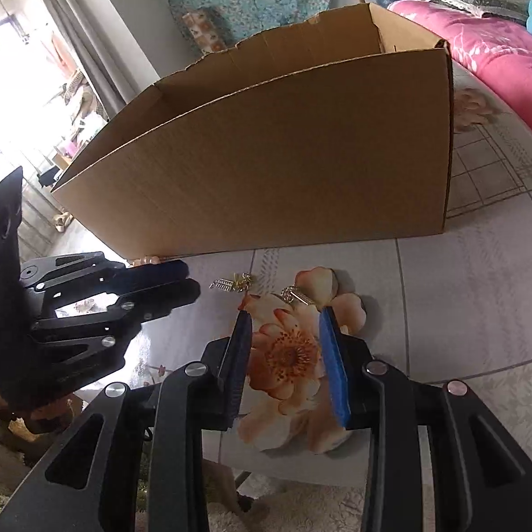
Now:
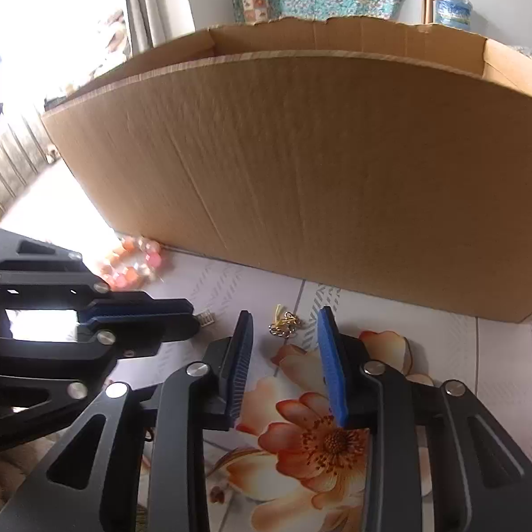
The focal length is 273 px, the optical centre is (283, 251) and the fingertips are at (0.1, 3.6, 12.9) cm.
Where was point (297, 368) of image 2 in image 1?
[255, 309]
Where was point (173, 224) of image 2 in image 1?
[161, 239]
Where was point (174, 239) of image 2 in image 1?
[166, 250]
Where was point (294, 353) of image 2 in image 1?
[251, 299]
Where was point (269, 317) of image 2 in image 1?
[233, 281]
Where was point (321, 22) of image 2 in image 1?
[235, 48]
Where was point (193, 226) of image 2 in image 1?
[171, 236]
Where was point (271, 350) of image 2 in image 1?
[237, 303]
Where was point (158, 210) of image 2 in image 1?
[149, 233]
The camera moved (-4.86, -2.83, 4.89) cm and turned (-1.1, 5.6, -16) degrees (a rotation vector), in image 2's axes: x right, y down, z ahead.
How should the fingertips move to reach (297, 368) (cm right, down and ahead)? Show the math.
Same point in image 1: (255, 309)
Lens distortion: small
Corrected for the turn = (255, 309) rotated by (1.1, -5.6, 16) degrees = (214, 291)
Shift in x = 214 − 297 = -83 px
Pixels from centre = 214 − 283 = -69 px
Depth = (focal length × move right − pixels from centre × move ahead) / shift = (273 × (-4.86) − (-69) × 4.89) / (-83) = (-1326.78 − (-337.41)) / (-83) = -989.37 / (-83) = 11.9 cm
Right of the camera ≈ 0.7 cm
Down from the camera ≈ 5.5 cm
From the fingertips = (right, down, depth) − fingertips = (0.7, 5.5, 11.9) − (0.1, 3.6, 12.9) = (0.6, 1.9, -1.0) cm
Between the fingers? maybe
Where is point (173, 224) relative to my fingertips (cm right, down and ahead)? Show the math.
Same point in image 1: (161, 239)
Lens distortion: too large to triangulate
Depth by eye ≈ 14.3 cm
Right of the camera ≈ -6.1 cm
Down from the camera ≈ -1.5 cm
From the fingertips = (right, down, depth) − fingertips = (-6.1, -1.5, 14.3) − (0.1, 3.6, 12.9) = (-6.2, -5.1, 1.4) cm
Between the fingers? no
